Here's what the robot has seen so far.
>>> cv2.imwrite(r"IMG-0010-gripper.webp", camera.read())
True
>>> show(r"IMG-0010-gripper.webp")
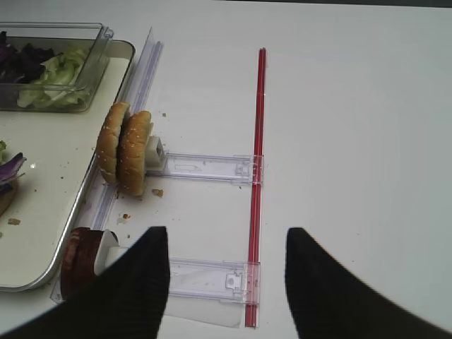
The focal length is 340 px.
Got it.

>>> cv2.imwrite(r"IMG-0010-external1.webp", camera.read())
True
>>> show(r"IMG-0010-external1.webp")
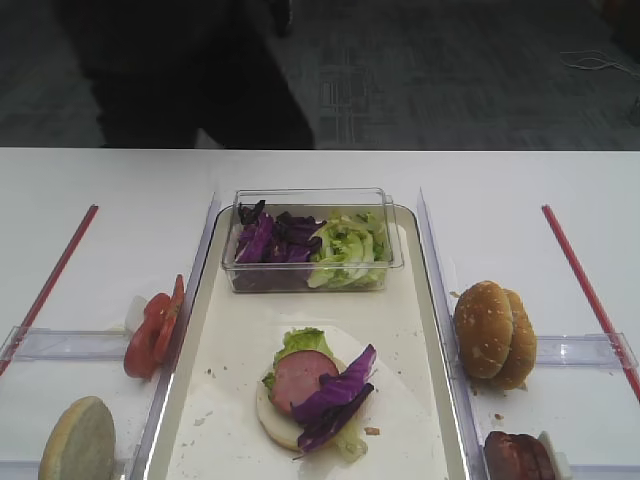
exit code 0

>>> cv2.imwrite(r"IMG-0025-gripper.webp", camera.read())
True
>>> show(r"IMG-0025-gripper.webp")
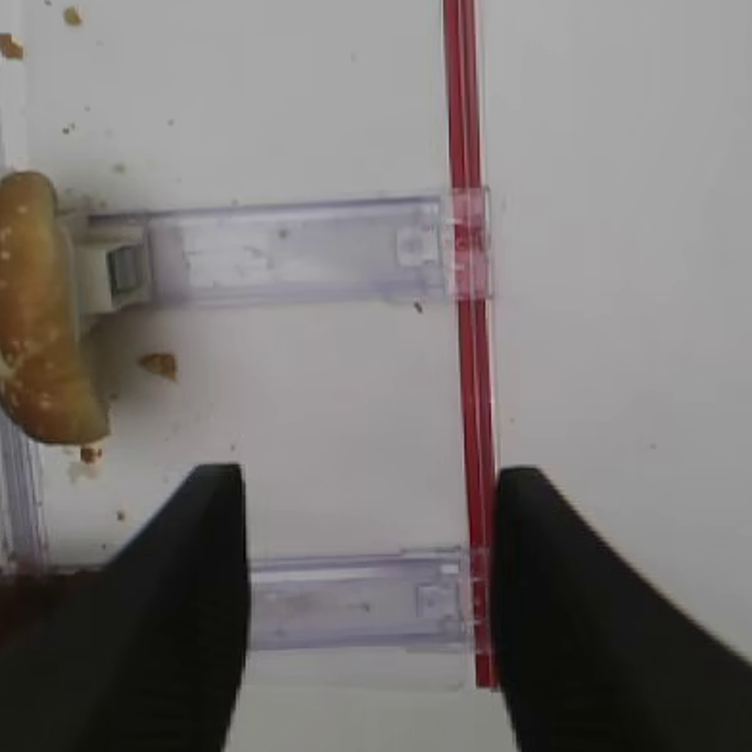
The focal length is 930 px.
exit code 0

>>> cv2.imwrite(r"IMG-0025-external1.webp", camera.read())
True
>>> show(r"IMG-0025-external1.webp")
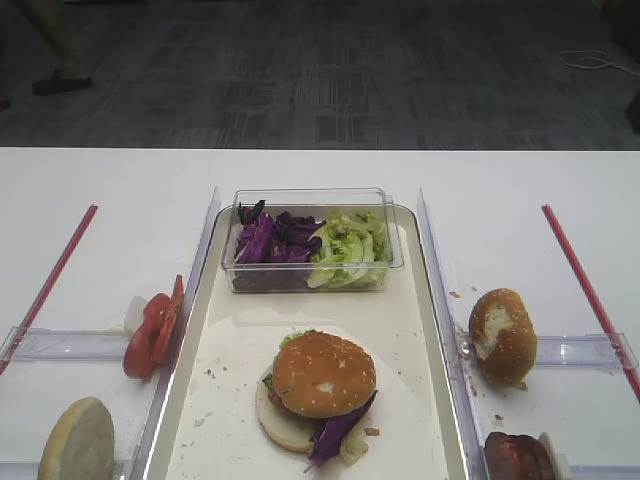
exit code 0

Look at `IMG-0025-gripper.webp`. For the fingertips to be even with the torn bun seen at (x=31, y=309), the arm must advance 129 mm.
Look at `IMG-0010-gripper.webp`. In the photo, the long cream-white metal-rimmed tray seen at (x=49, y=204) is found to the left of the gripper.
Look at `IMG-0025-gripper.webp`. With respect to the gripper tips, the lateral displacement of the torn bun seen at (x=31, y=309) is 88 mm to the left.
